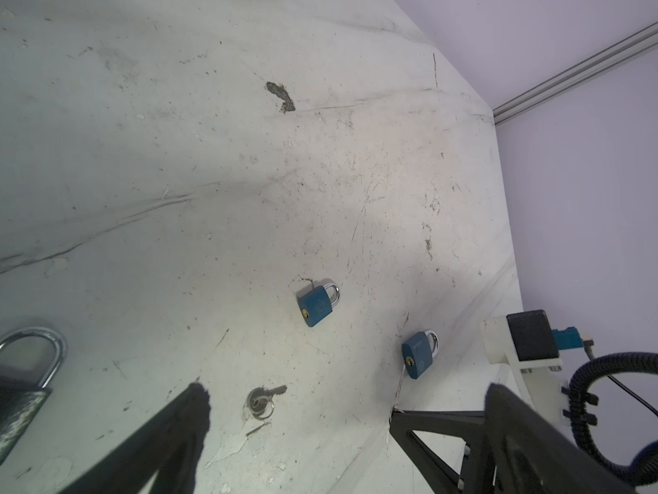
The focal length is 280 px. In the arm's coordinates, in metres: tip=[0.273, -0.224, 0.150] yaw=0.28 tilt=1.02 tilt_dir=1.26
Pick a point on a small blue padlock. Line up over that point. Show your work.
Small blue padlock: pixel (314, 302)
Where the gripper would land: (214, 374)
Gap right in the image ≈ 0.069 m
Gap up in the image ≈ 0.049 m
Image right, in the arm's axes = (cos(yaw), sin(yaw)) = (cos(0.28), sin(0.28)) = (0.961, 0.276)
Image up, in the arm's axes = (-sin(yaw), cos(yaw)) = (-0.276, 0.961)
Move = gap right · image right + gap up · image up = 0.069 · (0.961, 0.276) + 0.049 · (-0.276, 0.961) = (0.053, 0.066) m
Goal = tip + move = (0.273, -0.224) + (0.053, 0.066) = (0.326, -0.158) m
Distance to move = √(0.053² + 0.066²) = 0.085 m
Lined up before the move (within 0.02 m)? 0.085 ≥ 0.02, so no
